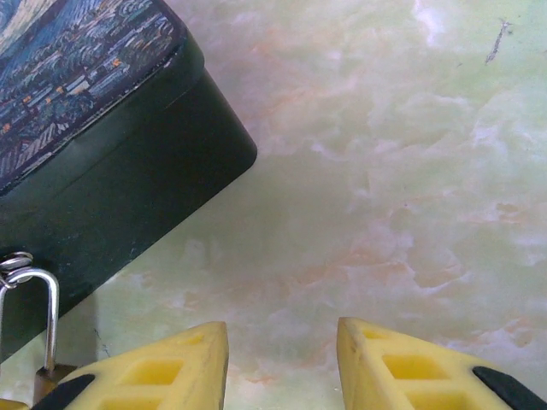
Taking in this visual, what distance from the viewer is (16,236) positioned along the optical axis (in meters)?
0.13

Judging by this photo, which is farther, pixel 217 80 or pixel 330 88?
pixel 217 80

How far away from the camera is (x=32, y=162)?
0.12m

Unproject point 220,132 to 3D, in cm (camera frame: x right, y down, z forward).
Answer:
(-2.5, -3.3, 15.1)

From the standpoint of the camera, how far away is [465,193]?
152 mm

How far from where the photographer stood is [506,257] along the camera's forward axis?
0.14 metres

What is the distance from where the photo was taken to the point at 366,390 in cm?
6.5

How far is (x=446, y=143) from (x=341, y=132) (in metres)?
0.05

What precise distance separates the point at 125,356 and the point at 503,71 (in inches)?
8.01

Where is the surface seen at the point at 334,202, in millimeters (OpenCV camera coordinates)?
(30, -2, 169)

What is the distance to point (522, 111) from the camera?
0.16 m

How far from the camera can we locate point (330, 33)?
0.21 m

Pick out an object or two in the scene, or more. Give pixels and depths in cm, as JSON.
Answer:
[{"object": "painted box", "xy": [111, 179], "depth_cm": 13.6}]

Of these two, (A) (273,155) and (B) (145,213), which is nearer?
(B) (145,213)

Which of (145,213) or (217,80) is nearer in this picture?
(145,213)

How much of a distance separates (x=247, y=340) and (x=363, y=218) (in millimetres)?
81

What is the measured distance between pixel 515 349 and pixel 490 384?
91mm

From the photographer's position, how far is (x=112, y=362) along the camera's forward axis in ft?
0.23
